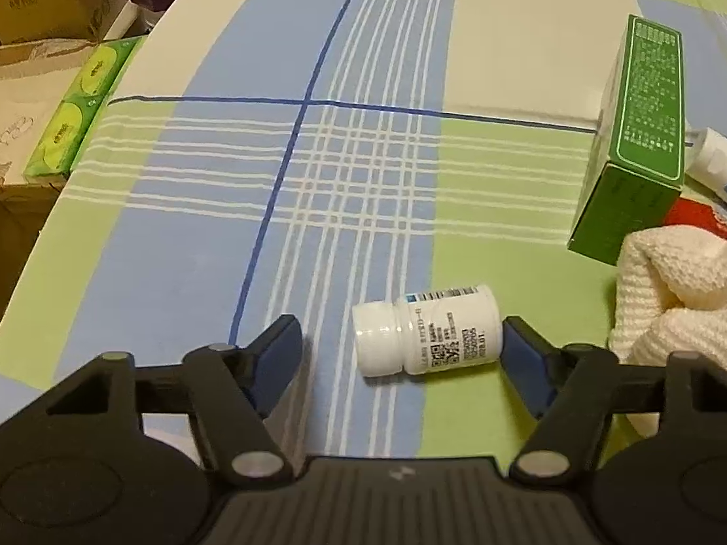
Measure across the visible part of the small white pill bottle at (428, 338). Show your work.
Physical size ≈ 2.5 cm
Edges: (423, 292), (432, 371)
Apparent size = sqrt((432 - 423)^2 + (371 - 292)^2) = 80 px
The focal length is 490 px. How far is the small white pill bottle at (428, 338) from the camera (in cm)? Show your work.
Depth = focal length * physical size / apparent size = 490 * 2.5 / 80 = 15.3 cm
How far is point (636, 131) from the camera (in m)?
0.16
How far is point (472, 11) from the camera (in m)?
0.30
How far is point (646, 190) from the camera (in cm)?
15.3
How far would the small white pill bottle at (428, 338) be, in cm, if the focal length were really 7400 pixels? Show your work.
Depth = focal length * physical size / apparent size = 7400 * 2.5 / 80 = 231.2 cm
